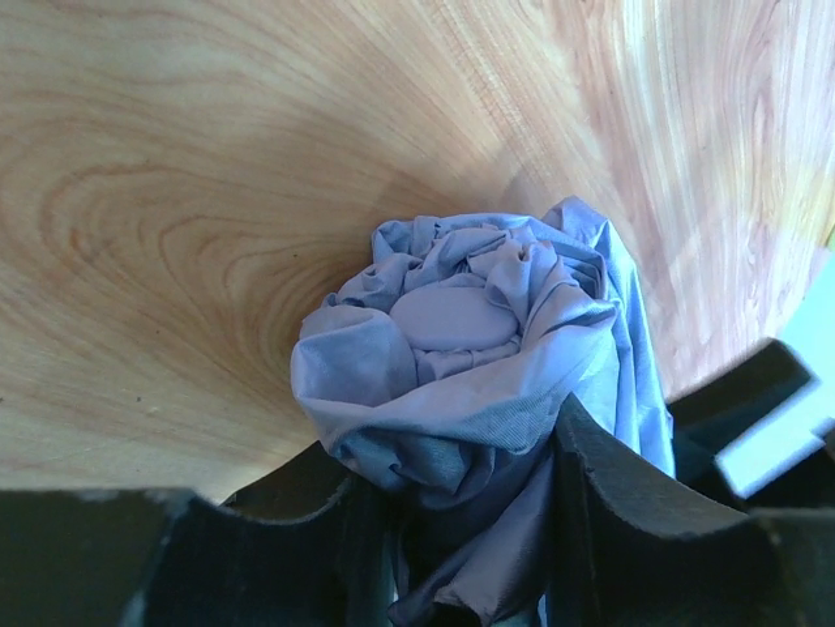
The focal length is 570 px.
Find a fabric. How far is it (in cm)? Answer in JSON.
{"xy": [433, 395], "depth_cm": 9.4}
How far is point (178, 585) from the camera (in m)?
0.036
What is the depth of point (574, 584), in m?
0.090
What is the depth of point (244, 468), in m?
0.130
